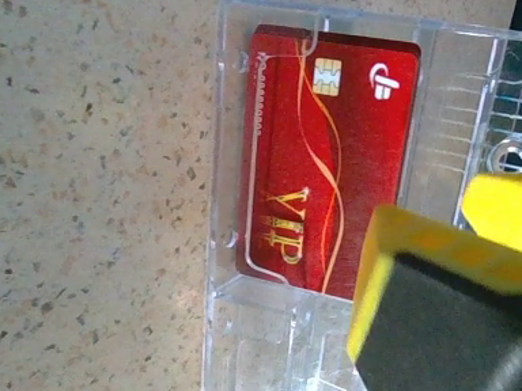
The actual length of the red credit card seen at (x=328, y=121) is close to 8.8 cm.
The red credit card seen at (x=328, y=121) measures 5.4 cm across.
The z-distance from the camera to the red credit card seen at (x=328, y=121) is 17.3 cm.
